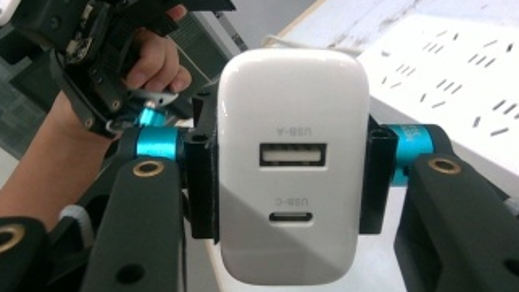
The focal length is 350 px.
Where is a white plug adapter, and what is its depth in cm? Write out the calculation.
Pixel: (294, 92)
Endpoints: (220, 166), (363, 166)
Size in pixels = 363 − 220 = 143 px
Actual size ≈ 3.4 cm
Depth = focal length × actual size ÷ size in pixels = 350 × 3.4 ÷ 143 = 8.3 cm
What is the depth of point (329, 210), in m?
0.085
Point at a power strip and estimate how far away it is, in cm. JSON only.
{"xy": [489, 79], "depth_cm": 20.2}
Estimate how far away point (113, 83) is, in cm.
22.4
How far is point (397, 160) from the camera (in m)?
0.086
